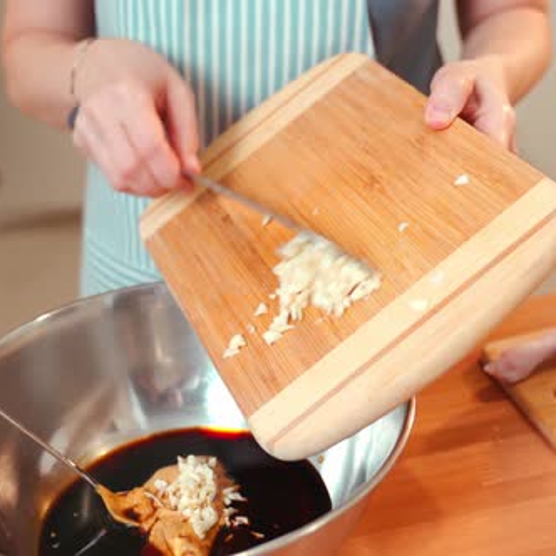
<question>Any idea how wide the wooden cutting board at pixel (359,206) is? Give it in cm. No need to be exact. Tell me briefly.</question>
<answer>The wooden cutting board at pixel (359,206) measures 21 centimetres across.</answer>
<question>10 centimetres: is the minced garlic pile at pixel (312,285) wider than that? (Y/N)</question>
<answer>N</answer>
<question>So how long's the minced garlic pile at pixel (312,285)? Give it in cm. No need to be exact. Answer in a sentence.</question>
<answer>The longest visible dimension of the minced garlic pile at pixel (312,285) is 9 centimetres.</answer>
<question>How do the minced garlic pile at pixel (312,285) and the silver bracelet at pixel (77,66) compare, which is closer to the camera? Answer in a sentence.</question>
<answer>Measured from the camera, the closer of the minced garlic pile at pixel (312,285) and the silver bracelet at pixel (77,66) is the minced garlic pile.</answer>
<question>How far is the wooden cutting board at pixel (359,206) from me, looking through this camera? Give it in cm. No need to be exact. Answer in a sentence.</question>
<answer>The wooden cutting board at pixel (359,206) lies at roughly 87 centimetres from the camera.</answer>
